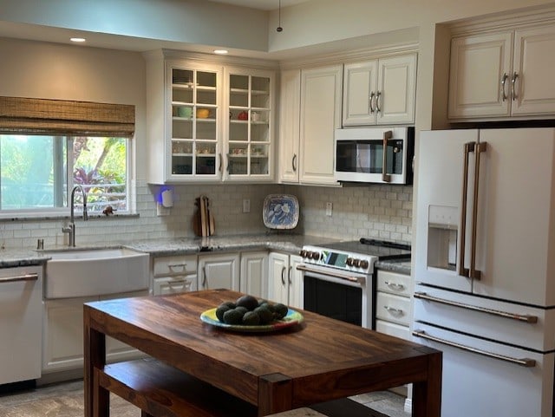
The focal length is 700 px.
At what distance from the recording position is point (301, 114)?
18.4ft

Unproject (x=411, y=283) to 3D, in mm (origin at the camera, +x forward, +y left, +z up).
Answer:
(4359, -836, -471)

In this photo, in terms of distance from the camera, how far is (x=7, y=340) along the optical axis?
14.8 feet

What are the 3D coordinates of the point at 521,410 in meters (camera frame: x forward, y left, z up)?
(3.59, -1.25, -1.04)

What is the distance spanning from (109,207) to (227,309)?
2715mm

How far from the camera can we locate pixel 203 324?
2988mm

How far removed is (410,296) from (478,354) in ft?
2.30

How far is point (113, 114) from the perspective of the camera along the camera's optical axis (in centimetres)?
540

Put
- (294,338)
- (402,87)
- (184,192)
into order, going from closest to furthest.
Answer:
(294,338)
(402,87)
(184,192)

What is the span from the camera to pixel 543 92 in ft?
12.2

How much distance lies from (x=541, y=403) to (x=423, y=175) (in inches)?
54.2

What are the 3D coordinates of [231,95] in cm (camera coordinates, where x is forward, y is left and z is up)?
(570, 37, 92)

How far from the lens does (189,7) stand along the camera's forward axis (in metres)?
5.00

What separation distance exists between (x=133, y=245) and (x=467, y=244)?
8.52 feet

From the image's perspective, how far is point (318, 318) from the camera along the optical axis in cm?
319

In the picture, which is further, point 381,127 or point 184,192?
point 184,192

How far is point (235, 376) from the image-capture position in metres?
2.38

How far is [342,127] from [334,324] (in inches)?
95.1

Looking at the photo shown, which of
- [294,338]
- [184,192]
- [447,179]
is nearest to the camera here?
[294,338]

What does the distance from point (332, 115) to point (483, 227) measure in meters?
1.91

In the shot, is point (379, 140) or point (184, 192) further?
point (184, 192)

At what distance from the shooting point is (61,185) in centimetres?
530

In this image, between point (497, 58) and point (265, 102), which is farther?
point (265, 102)
